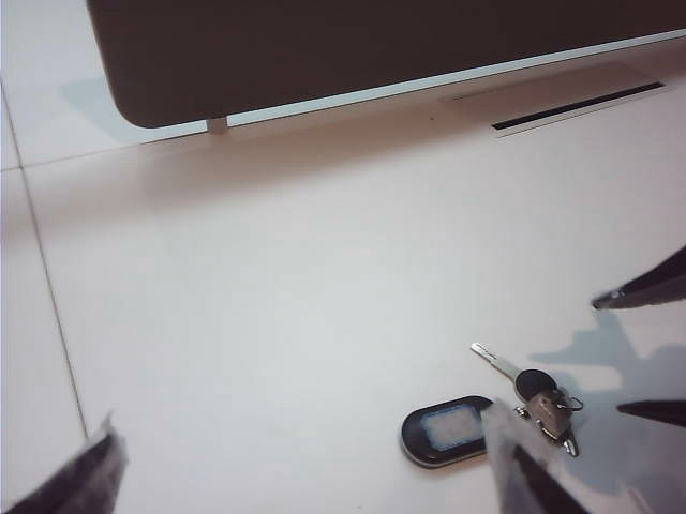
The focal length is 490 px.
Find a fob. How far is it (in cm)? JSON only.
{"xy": [442, 434], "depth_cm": 30.4}
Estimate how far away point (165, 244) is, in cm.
42.2
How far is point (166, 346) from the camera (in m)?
0.346
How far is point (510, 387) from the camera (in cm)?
34.3
